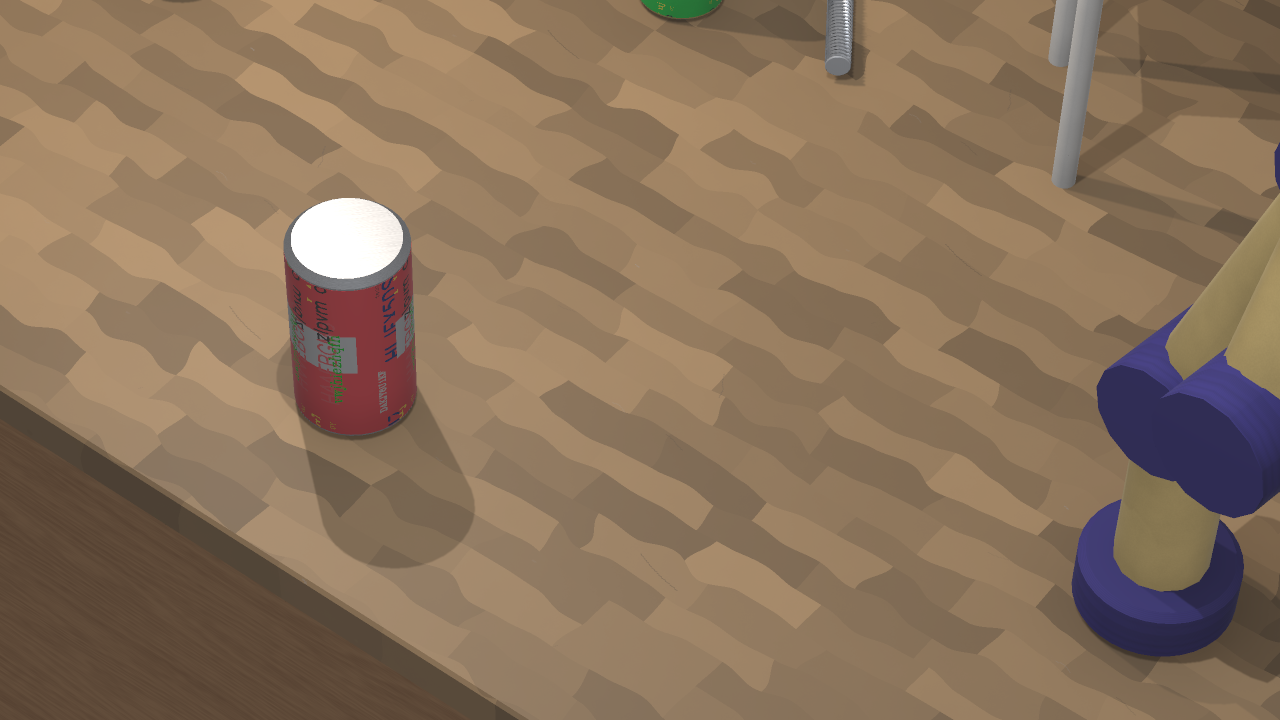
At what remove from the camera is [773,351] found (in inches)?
78.62

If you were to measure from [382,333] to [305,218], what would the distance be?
0.072 m

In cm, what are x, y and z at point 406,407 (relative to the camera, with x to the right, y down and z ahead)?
(-12.5, 2.5, 195.2)

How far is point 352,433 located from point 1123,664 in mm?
425

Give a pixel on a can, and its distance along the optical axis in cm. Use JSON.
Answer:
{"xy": [351, 315], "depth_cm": 187.5}

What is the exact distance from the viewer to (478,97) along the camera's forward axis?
212.7cm

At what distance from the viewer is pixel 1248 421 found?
159.4 cm

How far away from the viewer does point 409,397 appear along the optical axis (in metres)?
1.951

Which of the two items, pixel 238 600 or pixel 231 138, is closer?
pixel 231 138

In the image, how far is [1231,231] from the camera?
2066 mm

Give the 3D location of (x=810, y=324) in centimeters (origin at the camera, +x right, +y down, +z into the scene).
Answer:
(9.4, -2.0, 201.1)

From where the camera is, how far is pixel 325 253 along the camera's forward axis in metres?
1.871

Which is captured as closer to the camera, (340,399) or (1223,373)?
(1223,373)

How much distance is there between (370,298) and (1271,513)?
1.605ft

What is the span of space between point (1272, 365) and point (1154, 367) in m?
0.137

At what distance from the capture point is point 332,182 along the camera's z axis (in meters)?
2.077

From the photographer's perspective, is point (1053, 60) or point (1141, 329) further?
point (1053, 60)

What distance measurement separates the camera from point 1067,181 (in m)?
2.082
